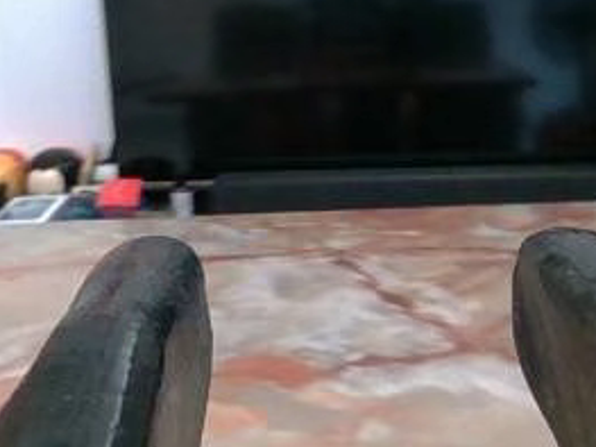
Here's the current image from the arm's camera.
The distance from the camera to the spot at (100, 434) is 6.4 centimetres.
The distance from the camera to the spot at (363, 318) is 57.8 centimetres.
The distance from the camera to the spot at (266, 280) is 66.5 centimetres.
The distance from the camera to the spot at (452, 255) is 70.5 centimetres.
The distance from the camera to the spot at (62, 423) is 6.5 centimetres.
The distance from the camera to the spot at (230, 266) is 71.1 centimetres.
